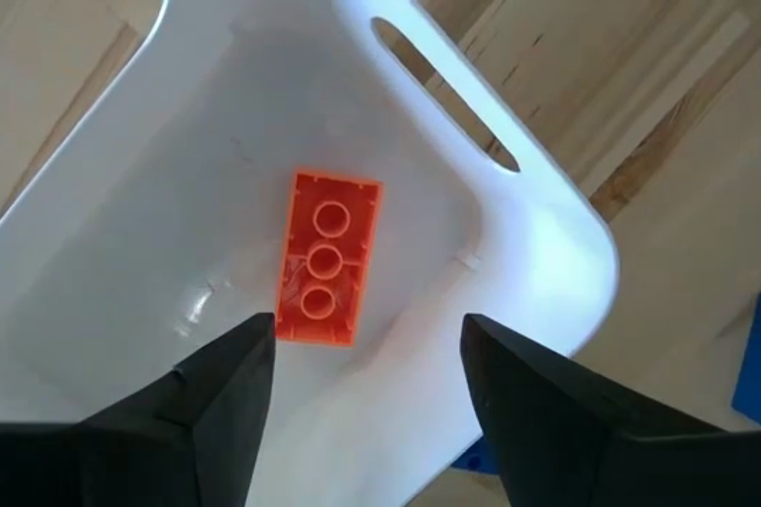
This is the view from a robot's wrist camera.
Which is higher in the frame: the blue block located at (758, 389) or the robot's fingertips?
In the frame, the robot's fingertips appear higher than the blue block located at (758, 389).
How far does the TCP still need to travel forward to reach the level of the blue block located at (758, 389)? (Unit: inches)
About 3.4 inches, forward only.
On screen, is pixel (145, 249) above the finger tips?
Yes.
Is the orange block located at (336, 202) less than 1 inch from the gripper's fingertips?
no
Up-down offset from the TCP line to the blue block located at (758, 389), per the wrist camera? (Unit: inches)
The blue block located at (758, 389) is 3.1 inches down.
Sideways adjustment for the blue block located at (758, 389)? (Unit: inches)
For the blue block located at (758, 389): 7.6 inches to the right.
